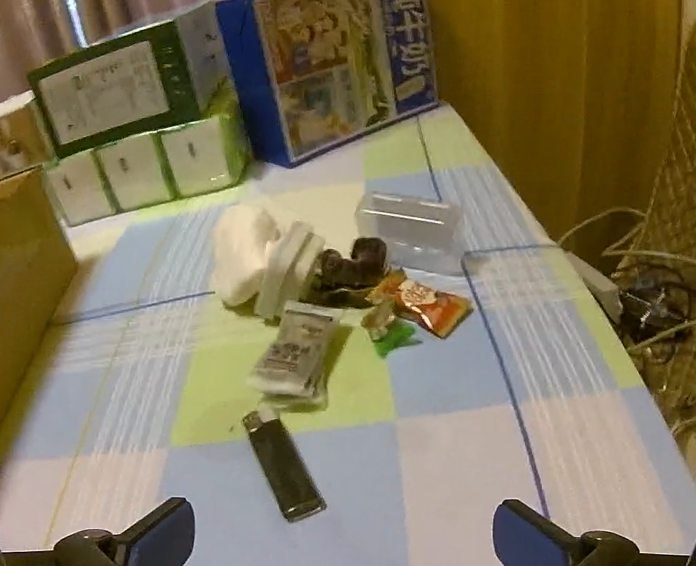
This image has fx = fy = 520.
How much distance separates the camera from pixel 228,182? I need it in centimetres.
64.4 centimetres.
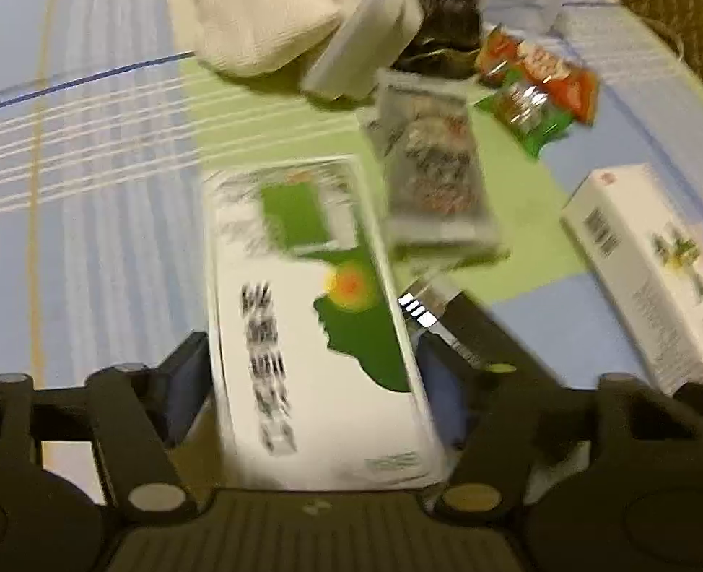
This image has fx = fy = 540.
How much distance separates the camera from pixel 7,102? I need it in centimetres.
22.7 centimetres.
